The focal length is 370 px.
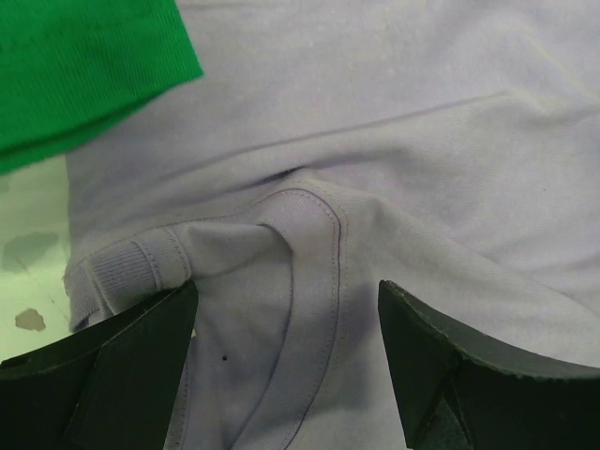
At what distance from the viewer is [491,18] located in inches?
7.33

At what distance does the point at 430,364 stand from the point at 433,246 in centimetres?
9.4

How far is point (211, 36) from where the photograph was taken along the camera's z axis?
0.162 metres

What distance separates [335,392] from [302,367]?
0.066 feet

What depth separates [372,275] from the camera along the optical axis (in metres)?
0.172

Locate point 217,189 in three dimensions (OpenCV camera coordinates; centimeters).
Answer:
(-3.9, -1.7, 16.1)

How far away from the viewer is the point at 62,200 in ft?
0.481

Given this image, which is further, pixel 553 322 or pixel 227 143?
pixel 553 322

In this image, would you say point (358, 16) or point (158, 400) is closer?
point (158, 400)

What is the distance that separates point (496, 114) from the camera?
187 mm

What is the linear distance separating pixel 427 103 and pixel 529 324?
124mm

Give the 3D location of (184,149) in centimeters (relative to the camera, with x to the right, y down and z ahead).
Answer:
(-5.3, -3.4, 15.8)

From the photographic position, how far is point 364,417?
16.8cm

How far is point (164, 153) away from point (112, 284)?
6.0cm

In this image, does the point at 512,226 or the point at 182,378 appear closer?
the point at 182,378

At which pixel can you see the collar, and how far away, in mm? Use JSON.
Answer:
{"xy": [314, 202], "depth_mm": 158}

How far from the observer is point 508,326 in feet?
0.601

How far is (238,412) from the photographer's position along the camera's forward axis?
158 mm
